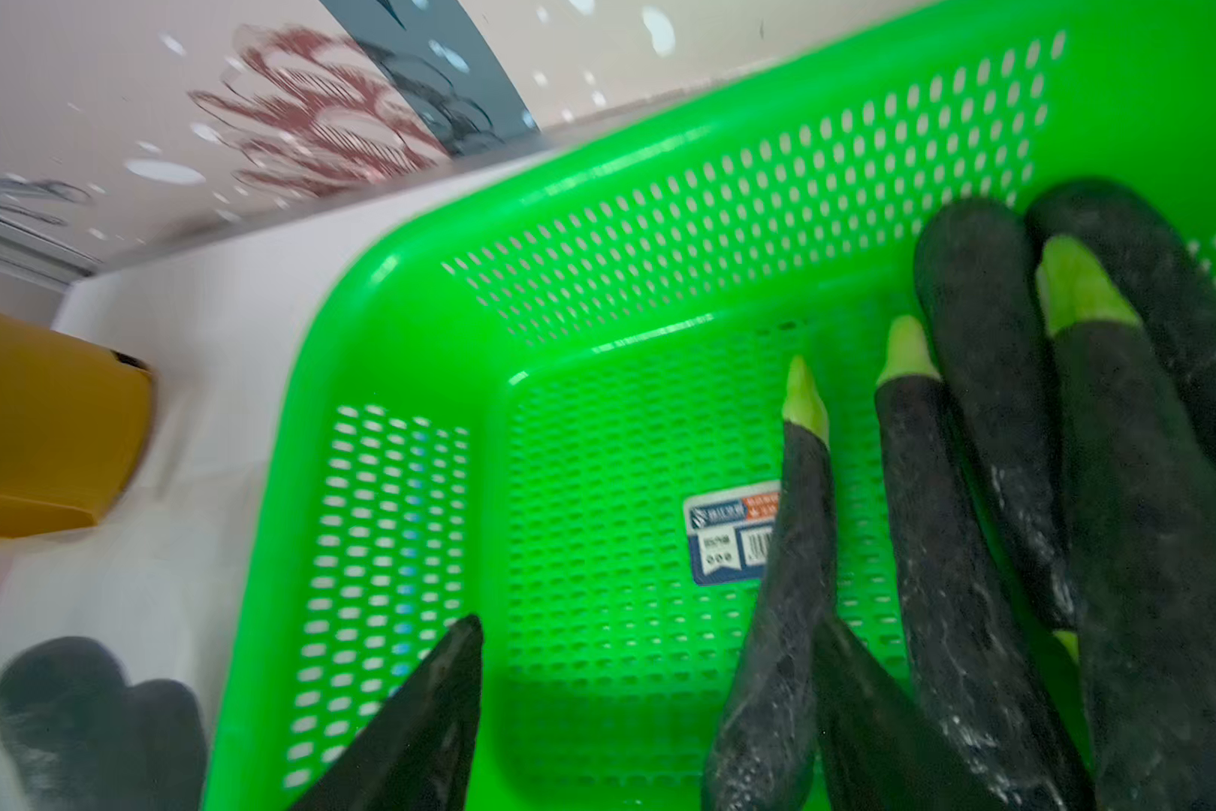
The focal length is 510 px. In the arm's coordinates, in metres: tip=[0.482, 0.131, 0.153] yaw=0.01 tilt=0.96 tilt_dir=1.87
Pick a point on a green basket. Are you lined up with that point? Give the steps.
Green basket: pixel (538, 380)
Spot straight below the gripper: (756, 628)
Gap right in the picture: about -0.117 m
Gap up in the picture: about 0.114 m
Picture right, in the arm's axes = (cos(yaw), sin(yaw)) = (cos(0.01), sin(0.01)) = (1.000, 0.010)
Picture up, in the arm's axes = (-sin(yaw), cos(yaw)) = (-0.010, 1.000)
Move = gap right * picture right + gap up * picture up = -0.117 * (1.000, 0.010) + 0.114 * (-0.010, 1.000) = (-0.118, 0.113) m
New position = tip + move = (0.482, 0.131) + (-0.118, 0.113) = (0.364, 0.244) m
Length of the move = sqrt((-0.118)^2 + 0.113^2) = 0.163 m
Lined up (within 0.02 m)? 0.163 >= 0.02, so no
